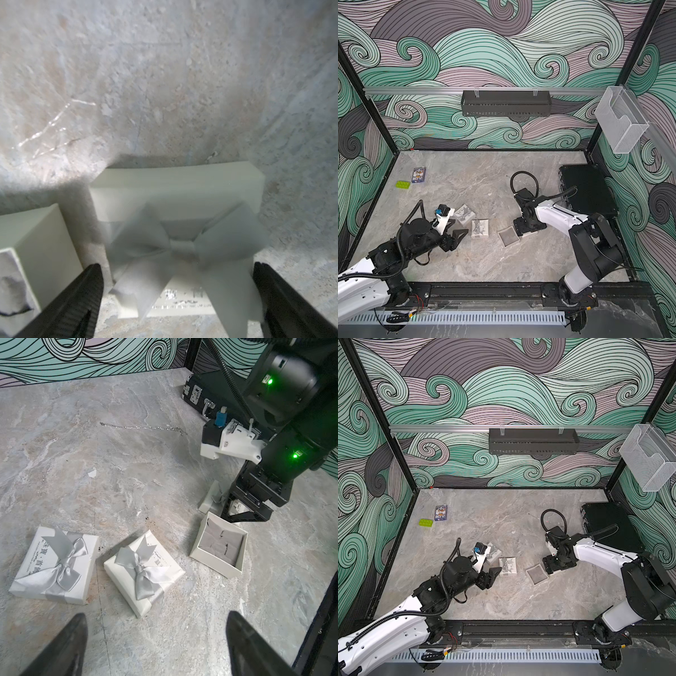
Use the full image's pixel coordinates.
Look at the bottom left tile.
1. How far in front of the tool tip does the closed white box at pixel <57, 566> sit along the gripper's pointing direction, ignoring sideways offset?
~0.098 m.
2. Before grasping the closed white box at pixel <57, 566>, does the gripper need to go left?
Yes.
